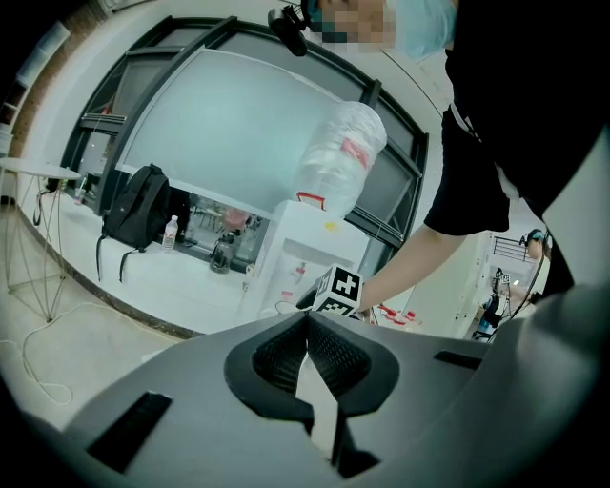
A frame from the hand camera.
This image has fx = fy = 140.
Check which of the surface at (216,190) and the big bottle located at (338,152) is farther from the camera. The surface at (216,190).
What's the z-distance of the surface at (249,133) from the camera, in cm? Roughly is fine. About 88 centimetres.
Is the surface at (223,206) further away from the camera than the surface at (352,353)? Yes.
